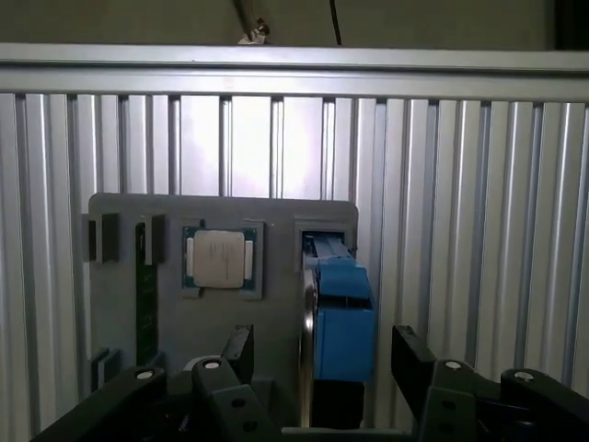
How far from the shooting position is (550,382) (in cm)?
9.4

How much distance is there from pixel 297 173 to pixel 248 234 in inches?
2.36

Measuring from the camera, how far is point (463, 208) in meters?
0.280

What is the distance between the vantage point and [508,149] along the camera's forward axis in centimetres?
27.7

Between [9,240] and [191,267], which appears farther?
[9,240]

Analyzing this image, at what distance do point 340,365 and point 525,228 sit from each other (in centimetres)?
23.0

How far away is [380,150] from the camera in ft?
0.913

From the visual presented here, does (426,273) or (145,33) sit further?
(145,33)

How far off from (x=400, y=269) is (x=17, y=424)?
340mm

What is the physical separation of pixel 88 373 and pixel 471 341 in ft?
0.965

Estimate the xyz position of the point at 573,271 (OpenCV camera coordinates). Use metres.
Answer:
(0.220, 0.036, 0.284)

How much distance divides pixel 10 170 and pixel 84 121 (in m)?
0.071

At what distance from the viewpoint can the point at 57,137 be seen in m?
0.277

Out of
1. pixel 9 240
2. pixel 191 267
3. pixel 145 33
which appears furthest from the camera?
pixel 145 33

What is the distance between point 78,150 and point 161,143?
67 millimetres

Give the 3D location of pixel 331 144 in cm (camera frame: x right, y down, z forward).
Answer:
(2.8, -6.2, 27.8)

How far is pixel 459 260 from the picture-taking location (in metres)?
0.284

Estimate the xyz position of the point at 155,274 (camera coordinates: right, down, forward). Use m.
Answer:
(-0.105, 0.037, 0.271)

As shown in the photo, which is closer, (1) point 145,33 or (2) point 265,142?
(2) point 265,142

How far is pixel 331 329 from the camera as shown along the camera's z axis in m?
0.127

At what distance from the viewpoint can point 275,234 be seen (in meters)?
0.272

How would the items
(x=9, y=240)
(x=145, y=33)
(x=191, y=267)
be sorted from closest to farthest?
(x=191, y=267) < (x=9, y=240) < (x=145, y=33)

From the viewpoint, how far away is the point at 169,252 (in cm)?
27.2
